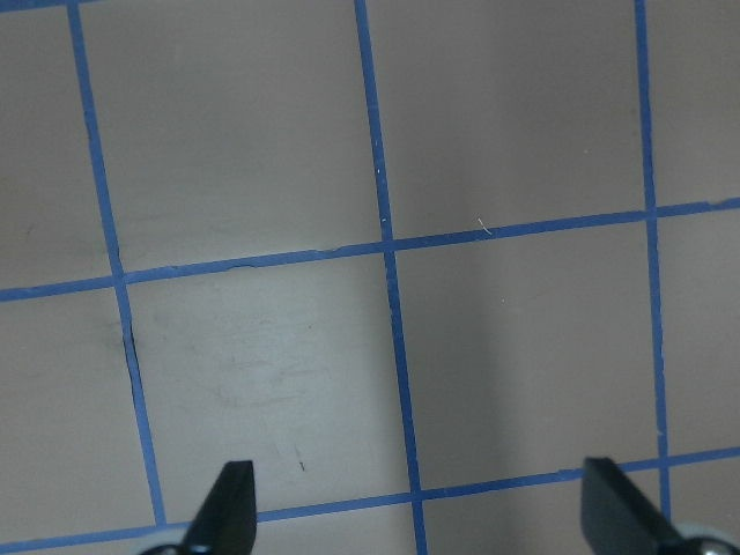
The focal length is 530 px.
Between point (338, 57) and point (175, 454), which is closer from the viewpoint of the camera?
point (338, 57)

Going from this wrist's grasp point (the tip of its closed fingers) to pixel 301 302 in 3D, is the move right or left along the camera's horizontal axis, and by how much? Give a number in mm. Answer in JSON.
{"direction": "left", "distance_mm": 79}

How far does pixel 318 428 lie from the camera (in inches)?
19.55

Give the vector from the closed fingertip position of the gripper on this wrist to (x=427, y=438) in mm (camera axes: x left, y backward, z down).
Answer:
(-37, -341, 94)

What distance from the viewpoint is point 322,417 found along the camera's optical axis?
19.52 inches

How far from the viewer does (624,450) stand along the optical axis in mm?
511

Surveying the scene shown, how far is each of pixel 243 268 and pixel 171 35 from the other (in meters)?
0.207

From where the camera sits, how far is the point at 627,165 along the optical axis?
1.579 ft

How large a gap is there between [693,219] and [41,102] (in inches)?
23.05

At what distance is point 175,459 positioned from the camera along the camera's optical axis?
49.4cm

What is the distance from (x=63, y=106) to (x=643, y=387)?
57.9cm

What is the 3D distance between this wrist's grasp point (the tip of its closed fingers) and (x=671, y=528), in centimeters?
7.0

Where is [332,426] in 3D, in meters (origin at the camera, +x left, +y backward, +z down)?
(0.040, -0.497, 0.139)

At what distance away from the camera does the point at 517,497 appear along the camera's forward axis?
51.2 cm

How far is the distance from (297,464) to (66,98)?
38.1 cm

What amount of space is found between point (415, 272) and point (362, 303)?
5.6 cm

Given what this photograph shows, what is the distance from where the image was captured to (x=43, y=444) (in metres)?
0.487

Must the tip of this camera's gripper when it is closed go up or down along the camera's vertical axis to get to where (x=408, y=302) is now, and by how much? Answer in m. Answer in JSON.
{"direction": "up", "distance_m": 0.035}

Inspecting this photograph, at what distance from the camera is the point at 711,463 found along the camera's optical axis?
0.516 meters

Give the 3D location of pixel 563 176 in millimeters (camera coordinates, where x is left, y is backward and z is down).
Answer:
(-169, -480, -90)

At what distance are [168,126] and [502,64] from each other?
29.5 cm

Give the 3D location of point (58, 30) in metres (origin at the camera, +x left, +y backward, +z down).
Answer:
(0.267, -0.448, -0.207)

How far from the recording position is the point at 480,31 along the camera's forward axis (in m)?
0.463

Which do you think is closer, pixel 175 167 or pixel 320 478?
pixel 175 167

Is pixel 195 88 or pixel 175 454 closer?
pixel 195 88
